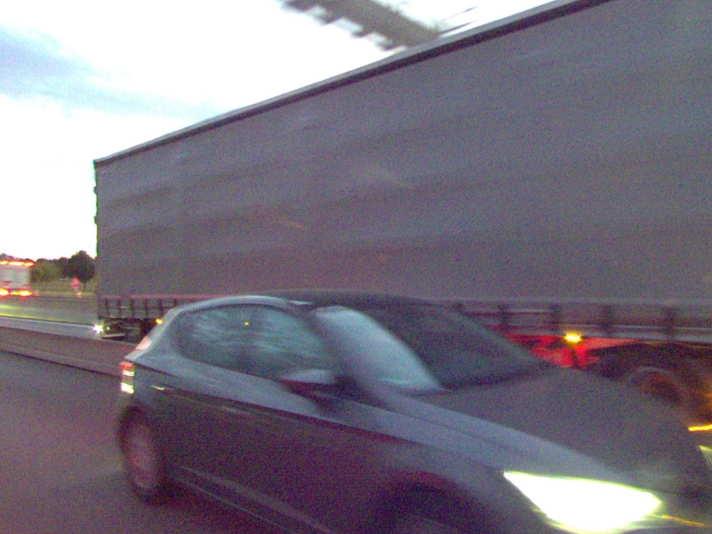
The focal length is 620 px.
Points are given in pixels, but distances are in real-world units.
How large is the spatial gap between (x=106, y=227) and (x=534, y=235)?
9572 mm

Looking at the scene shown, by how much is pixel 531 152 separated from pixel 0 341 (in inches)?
521

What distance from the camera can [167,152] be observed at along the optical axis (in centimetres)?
1090

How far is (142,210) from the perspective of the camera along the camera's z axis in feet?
37.8

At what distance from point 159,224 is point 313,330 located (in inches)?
255

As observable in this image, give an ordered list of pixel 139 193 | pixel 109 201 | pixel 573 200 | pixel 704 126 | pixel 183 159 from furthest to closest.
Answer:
pixel 109 201
pixel 139 193
pixel 183 159
pixel 573 200
pixel 704 126

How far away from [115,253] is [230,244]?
389 cm

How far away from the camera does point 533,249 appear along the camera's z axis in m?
5.73

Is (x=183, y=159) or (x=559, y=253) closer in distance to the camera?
(x=559, y=253)

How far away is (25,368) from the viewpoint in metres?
11.7

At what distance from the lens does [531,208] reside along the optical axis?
18.7 feet

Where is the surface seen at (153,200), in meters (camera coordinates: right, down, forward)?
(-3.47, -1.13, 11.19)

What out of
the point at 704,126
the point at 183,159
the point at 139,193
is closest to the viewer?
the point at 704,126

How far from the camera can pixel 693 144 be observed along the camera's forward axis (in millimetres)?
4625

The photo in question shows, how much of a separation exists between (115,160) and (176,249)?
2879 mm

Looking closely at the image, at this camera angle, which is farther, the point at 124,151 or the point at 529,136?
the point at 124,151

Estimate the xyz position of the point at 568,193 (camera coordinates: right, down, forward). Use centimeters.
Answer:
(193, -65, 544)

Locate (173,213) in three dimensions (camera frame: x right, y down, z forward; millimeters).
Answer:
(-3001, -859, 10691)

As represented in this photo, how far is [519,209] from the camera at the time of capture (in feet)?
19.1

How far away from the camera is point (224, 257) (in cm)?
958

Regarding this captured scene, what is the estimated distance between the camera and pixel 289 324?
5.46 metres

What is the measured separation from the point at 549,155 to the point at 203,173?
19.9 feet

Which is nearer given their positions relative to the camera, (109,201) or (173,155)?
(173,155)
